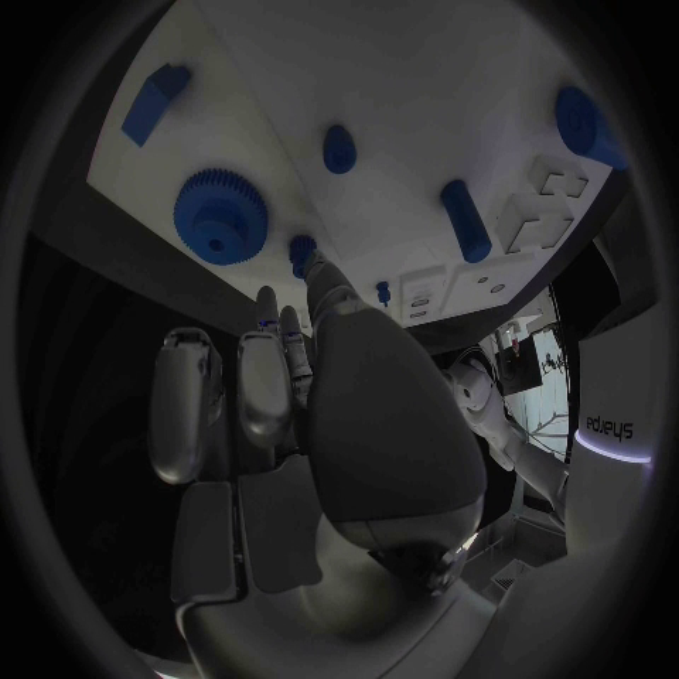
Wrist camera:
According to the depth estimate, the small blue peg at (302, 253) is 0.131 m from the camera.
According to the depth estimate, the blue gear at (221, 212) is 0.087 m from the camera.
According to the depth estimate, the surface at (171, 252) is 0.120 m from the camera.
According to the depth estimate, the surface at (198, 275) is 0.154 m from the camera.
